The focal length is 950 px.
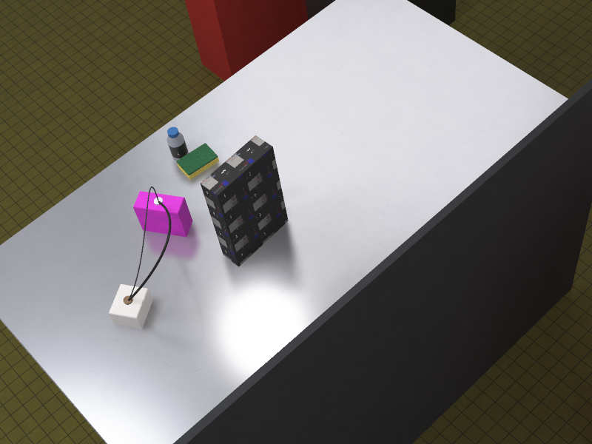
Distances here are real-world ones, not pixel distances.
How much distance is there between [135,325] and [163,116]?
176.9 cm

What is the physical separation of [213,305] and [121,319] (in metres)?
0.23

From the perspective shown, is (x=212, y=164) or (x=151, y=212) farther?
(x=212, y=164)

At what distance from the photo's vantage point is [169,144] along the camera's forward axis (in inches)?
103.16

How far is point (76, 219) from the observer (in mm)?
2597

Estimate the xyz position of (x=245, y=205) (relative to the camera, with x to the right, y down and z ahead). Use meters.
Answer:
(-0.123, -0.040, 2.311)

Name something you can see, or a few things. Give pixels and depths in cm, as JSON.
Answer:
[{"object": "bottle", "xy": [176, 143], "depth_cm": 261.3}, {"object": "box", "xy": [246, 200], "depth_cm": 230.1}]

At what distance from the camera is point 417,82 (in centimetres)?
274.3

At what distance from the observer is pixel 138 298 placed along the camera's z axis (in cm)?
236.0

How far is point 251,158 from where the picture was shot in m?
2.25

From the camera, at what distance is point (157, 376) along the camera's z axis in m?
2.29

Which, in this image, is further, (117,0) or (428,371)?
(117,0)

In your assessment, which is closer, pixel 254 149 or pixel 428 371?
pixel 254 149

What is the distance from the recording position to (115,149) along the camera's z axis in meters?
3.91

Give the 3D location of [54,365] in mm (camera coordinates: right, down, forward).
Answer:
(-594, 354, 2342)

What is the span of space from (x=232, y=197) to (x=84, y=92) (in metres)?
2.08

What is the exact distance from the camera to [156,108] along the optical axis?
4017 millimetres

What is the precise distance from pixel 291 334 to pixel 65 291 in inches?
24.05
